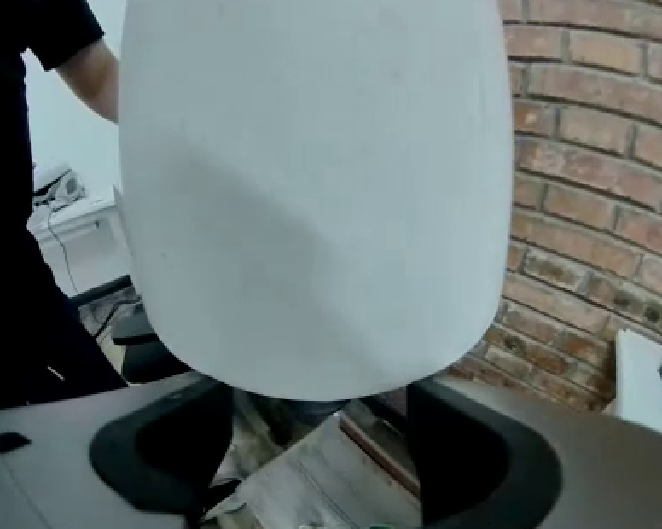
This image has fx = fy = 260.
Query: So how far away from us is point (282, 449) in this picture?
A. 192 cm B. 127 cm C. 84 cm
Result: C.
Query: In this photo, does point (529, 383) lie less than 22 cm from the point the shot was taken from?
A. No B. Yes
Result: A.
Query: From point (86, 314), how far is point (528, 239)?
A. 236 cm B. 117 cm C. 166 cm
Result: A.
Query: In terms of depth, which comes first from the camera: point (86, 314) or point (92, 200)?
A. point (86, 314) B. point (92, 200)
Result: B.
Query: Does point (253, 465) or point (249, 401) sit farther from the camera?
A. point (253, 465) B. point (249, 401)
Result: B.
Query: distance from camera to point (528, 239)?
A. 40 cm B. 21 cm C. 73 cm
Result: A.
